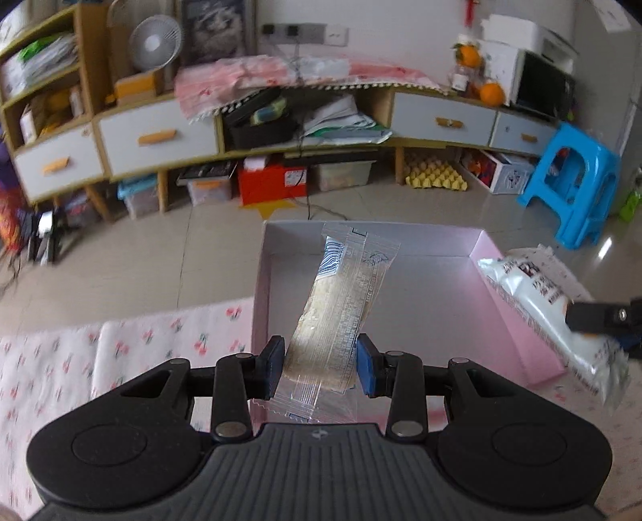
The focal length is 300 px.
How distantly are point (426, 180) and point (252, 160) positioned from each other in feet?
2.19

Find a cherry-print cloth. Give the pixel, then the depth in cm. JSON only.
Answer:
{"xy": [120, 353], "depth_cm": 21.7}

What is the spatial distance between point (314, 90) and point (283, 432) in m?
1.04

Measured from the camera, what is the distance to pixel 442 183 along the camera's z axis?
3.623 feet

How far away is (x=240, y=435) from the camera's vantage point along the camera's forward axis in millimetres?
58

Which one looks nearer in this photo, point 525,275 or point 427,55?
point 525,275

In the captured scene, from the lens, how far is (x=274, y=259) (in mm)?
300

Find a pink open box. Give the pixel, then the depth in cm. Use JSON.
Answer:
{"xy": [514, 321], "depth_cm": 25.1}

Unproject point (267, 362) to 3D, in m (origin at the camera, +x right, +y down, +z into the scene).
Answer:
(-0.019, 0.034, 0.106)

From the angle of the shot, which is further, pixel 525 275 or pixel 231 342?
pixel 231 342

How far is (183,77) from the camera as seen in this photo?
674 mm

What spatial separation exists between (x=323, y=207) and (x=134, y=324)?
80.0cm

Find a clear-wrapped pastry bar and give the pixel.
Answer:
[341, 305]

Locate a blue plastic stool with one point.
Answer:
(578, 184)

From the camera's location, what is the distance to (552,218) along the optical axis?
1.06 metres

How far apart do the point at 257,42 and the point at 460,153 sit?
1064mm

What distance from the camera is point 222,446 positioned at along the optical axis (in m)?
0.05

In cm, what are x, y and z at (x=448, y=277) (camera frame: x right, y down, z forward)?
(14.4, 0.6, 30.7)

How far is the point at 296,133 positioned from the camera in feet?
2.79

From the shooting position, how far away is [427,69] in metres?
0.98

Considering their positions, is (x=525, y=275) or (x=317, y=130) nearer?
(x=525, y=275)
